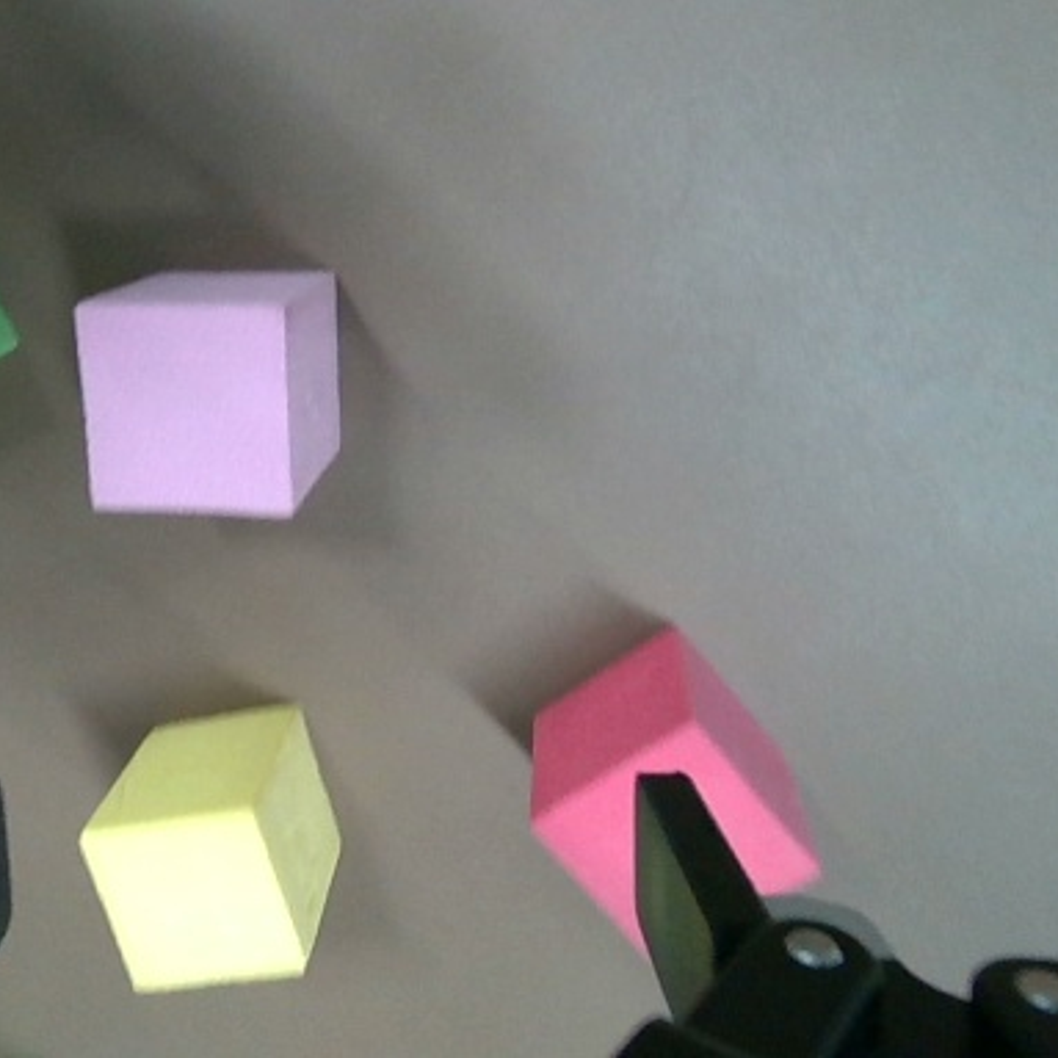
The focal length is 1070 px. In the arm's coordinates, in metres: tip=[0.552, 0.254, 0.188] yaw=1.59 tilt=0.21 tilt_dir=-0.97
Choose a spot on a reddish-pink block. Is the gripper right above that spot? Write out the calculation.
Reddish-pink block: at (614, 733)
Going straight down, the gripper lands at: (458, 448)
Gap right in the image ≈ 0.052 m
Gap up in the image ≈ -0.076 m
Image right, in the arm's axes = (cos(yaw), sin(yaw)) = (cos(1.59), sin(1.59)) = (-0.019, 1.000)
Image up, in the arm's axes = (-sin(yaw), cos(yaw)) = (-1.000, -0.019)
Move = gap right × image right + gap up × image up = 0.052 × (-0.019, 1.000) + (-0.076) × (-1.000, -0.019) = (0.075, 0.053) m
New position = tip + move = (0.552, 0.254) + (0.075, 0.053) = (0.627, 0.307) m
Length of the move = √(0.075² + 0.053²) = 0.092 m
Lined up (within 0.02 m)? 0.092 ≥ 0.02, so no
